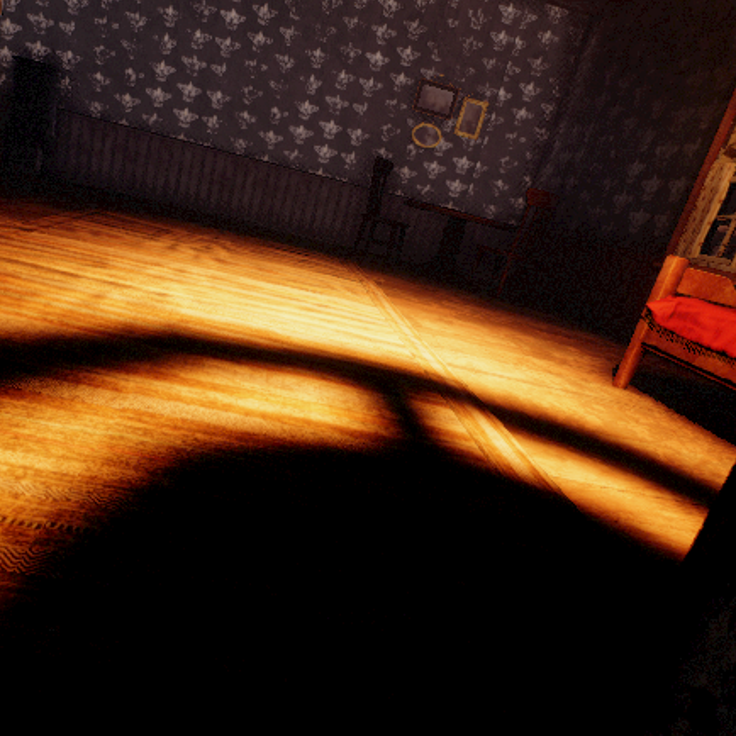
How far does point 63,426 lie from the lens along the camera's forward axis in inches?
48.6

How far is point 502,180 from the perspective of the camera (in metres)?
8.23

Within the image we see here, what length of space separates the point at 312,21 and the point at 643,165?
4.54 metres

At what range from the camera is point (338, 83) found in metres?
7.40

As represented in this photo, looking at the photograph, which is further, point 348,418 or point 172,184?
point 172,184

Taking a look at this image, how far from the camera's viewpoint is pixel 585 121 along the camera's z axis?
7.24m

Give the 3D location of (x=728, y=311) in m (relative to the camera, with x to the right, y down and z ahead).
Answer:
(1.88, -0.31, 3.08)

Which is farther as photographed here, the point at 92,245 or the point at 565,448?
the point at 92,245

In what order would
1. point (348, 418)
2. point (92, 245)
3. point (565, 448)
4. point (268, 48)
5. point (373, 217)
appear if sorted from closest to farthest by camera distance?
point (348, 418), point (565, 448), point (92, 245), point (373, 217), point (268, 48)

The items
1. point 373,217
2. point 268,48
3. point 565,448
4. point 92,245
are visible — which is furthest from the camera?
point 268,48

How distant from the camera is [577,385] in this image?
3.20m

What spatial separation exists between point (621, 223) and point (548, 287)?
4.18ft

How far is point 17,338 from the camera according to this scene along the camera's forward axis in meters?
1.60

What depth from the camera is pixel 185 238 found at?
4388 mm

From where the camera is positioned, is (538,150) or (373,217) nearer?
(373,217)

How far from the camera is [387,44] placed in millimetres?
7344

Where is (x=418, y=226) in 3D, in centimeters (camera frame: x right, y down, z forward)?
(71, -214, 821)

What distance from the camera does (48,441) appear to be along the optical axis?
1158 mm

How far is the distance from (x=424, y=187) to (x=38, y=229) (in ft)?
19.5

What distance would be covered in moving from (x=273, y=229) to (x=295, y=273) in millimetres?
3641

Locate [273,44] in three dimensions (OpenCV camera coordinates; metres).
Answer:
(-1.29, -4.37, 7.10)

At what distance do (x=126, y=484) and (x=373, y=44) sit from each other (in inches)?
306

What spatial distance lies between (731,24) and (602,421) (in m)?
4.75
